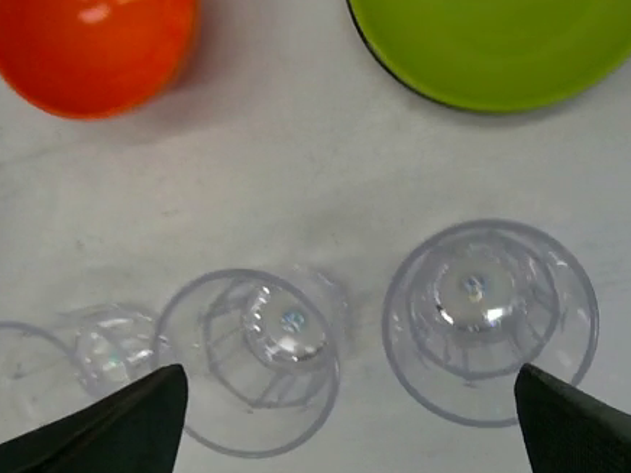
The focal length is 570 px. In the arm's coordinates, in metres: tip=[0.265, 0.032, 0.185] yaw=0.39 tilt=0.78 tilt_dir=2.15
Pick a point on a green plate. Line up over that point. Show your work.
Green plate: pixel (486, 20)
Where the gripper would land: (406, 286)
Gap right in the picture ≈ 0.040 m
Gap up in the picture ≈ 0.133 m
Picture right, in the arm's axes = (cos(yaw), sin(yaw)) = (cos(0.39), sin(0.39)) = (0.925, 0.380)
Picture up, in the arm's axes = (-sin(yaw), cos(yaw)) = (-0.380, 0.925)
Move = gap right * picture right + gap up * picture up = 0.040 * (0.925, 0.380) + 0.133 * (-0.380, 0.925) = (-0.014, 0.138) m
Goal = tip + move = (0.265, 0.032) + (-0.014, 0.138) = (0.251, 0.170) m
Distance to move = sqrt((-0.014)^2 + 0.138^2) = 0.139 m
Lined up before moving (within 0.02 m)? 0.139 >= 0.02, so no
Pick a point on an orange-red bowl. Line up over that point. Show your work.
Orange-red bowl: pixel (87, 16)
Where the gripper would land: (406, 286)
Gap right in the picture ≈ -0.162 m
Gap up in the picture ≈ 0.141 m
Picture right, in the arm's axes = (cos(yaw), sin(yaw)) = (cos(0.39), sin(0.39)) = (0.925, 0.380)
Picture up, in the arm's axes = (-sin(yaw), cos(yaw)) = (-0.380, 0.925)
Move = gap right * picture right + gap up * picture up = -0.162 * (0.925, 0.380) + 0.141 * (-0.380, 0.925) = (-0.203, 0.069) m
Goal = tip + move = (0.265, 0.032) + (-0.203, 0.069) = (0.062, 0.101) m
Distance to move = sqrt((-0.203)^2 + 0.069^2) = 0.214 m
Lined up before moving (within 0.02 m)? 0.214 >= 0.02, so no
